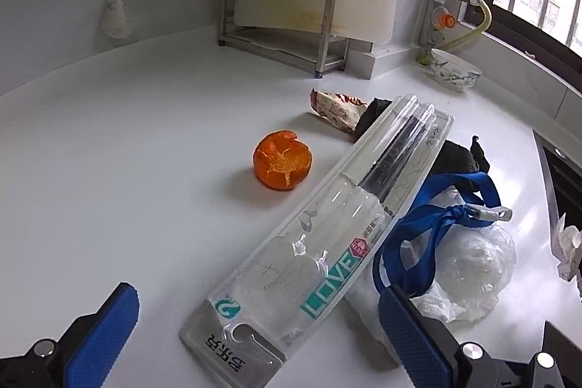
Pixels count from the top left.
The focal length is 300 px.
Of the orange peel and the cloudy white plastic bag, which has the smaller depth?
A. the orange peel
B. the cloudy white plastic bag
B
Hey, which is nearer the camera, the royal blue strap or the snack wrapper?
A. the snack wrapper
B. the royal blue strap
B
How far from the camera would you say the counter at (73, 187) is?
A. 55.5 centimetres
B. 34.1 centimetres
C. 20.9 centimetres
C
What's the orange peel's width?
A. 7.3 centimetres
B. 4.4 centimetres
C. 2.6 centimetres
B
